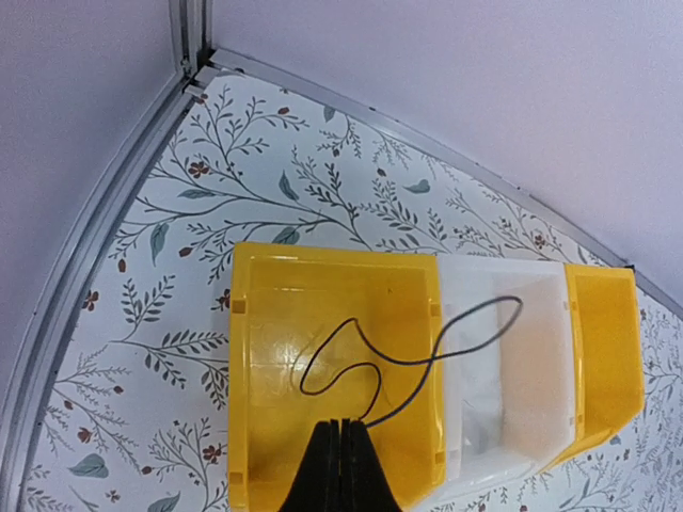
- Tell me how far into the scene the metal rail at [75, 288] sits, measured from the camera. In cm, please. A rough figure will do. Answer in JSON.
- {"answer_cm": 23}
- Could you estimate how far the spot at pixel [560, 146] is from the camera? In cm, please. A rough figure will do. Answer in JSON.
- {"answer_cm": 30}
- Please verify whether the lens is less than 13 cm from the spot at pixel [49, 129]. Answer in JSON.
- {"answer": false}
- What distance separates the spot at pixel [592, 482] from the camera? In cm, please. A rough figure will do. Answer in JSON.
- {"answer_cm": 29}
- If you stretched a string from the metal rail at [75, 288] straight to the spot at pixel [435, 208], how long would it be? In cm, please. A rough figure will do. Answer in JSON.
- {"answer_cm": 31}
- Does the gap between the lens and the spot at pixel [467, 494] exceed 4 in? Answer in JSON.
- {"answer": true}
